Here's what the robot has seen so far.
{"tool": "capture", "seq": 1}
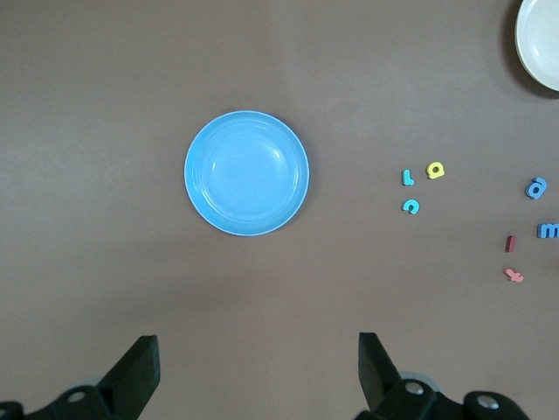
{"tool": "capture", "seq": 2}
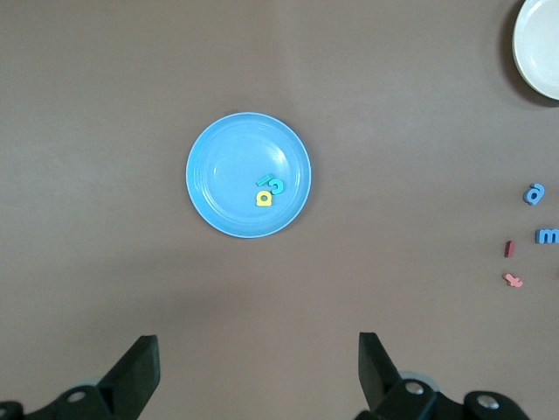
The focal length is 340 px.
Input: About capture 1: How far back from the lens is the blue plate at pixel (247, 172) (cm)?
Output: 55.1 cm
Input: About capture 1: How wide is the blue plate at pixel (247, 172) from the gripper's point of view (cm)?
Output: 19.7 cm
